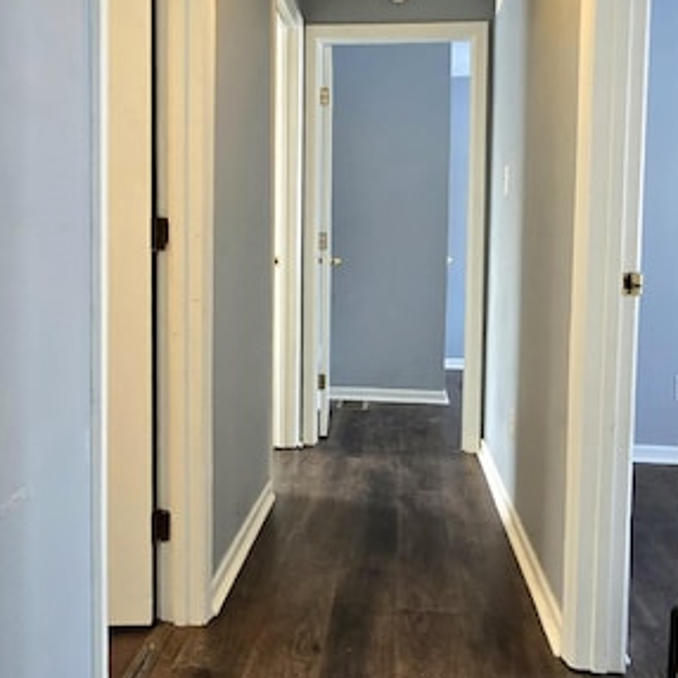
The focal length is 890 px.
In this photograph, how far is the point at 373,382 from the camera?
601cm

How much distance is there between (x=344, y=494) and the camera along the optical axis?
3720mm

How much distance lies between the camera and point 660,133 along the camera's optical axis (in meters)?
4.34

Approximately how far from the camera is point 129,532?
2333 mm

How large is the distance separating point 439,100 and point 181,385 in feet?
13.1

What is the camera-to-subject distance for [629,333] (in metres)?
2.14

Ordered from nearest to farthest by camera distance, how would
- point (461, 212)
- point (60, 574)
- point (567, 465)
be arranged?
point (60, 574) → point (567, 465) → point (461, 212)

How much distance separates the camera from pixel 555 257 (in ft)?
8.21

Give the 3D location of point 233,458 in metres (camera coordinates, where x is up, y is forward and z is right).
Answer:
(-0.37, 2.75, -0.33)

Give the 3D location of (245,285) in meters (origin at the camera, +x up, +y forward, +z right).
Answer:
(0.18, 2.90, -0.31)

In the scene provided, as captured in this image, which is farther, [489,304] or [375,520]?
[489,304]

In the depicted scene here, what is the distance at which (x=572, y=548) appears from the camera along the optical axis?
7.32 feet

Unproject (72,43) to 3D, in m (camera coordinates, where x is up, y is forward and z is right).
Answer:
(0.45, 1.33, -0.41)

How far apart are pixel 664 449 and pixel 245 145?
2.83 m

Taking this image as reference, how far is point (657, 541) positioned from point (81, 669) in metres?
2.38

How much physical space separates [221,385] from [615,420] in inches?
42.2

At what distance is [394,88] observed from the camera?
5.74 meters

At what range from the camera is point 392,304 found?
594 cm

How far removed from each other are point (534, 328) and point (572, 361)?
707mm

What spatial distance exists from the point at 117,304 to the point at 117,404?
0.86ft

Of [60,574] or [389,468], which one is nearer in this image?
[60,574]

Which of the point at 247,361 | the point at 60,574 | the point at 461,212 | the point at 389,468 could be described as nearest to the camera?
the point at 60,574

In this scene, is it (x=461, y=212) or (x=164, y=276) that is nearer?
(x=164, y=276)
